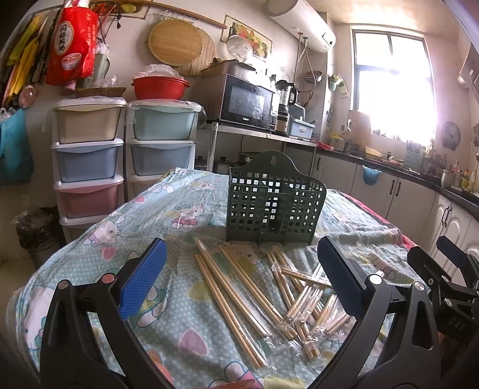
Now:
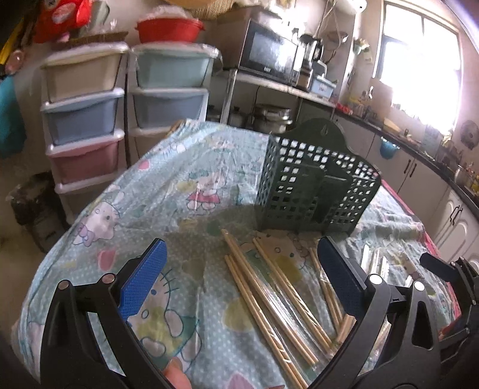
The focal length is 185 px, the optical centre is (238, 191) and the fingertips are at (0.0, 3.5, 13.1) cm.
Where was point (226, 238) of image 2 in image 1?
[197, 244]
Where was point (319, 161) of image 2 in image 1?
[274, 186]
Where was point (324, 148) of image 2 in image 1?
[276, 175]
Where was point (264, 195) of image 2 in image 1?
[227, 214]
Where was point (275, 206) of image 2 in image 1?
[235, 219]
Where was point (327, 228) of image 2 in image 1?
[285, 238]
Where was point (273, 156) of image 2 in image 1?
[233, 186]
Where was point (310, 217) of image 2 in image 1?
[266, 228]
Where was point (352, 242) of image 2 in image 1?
[311, 248]
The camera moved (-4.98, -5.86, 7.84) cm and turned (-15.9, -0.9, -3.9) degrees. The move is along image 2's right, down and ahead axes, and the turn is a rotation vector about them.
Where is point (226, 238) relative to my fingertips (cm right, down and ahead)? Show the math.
Same point in image 1: (197, 244)
Lens distortion: small
Corrected for the turn = (197, 244) rotated by (15.9, 0.9, 3.9) degrees = (200, 189)
Shift in y = 189 - 238 = -49 px
Pixels from centre = 189 - 191 = -2 px
Depth = (focal length × move down - pixels from centre × move ahead) / shift = (185 × (-5.86) - (-2) × 7.84) / (-49) = (-1084.1 - (-15.68)) / (-49) = -1068.42 / (-49) = 21.8 cm
Right of the camera ≈ -1.5 cm
Down from the camera ≈ 5.8 cm
From the fingertips = (right, down, depth) - fingertips = (-1.5, 5.8, 21.8) - (0.0, 3.5, 13.1) = (-1.5, 2.3, 8.7) cm
Would closing now pinch that exact spot? no
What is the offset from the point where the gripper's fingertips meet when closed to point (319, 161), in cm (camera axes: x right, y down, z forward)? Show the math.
Same point in image 1: (274, 186)
Lens distortion: too large to triangulate
Depth ≈ 27.6 cm
Right of the camera ≈ 13.0 cm
Down from the camera ≈ -4.7 cm
From the fingertips = (right, down, depth) - fingertips = (13.0, -4.7, 27.6) - (0.0, 3.5, 13.1) = (13.0, -8.2, 14.5) cm
Would closing now pinch that exact spot? no
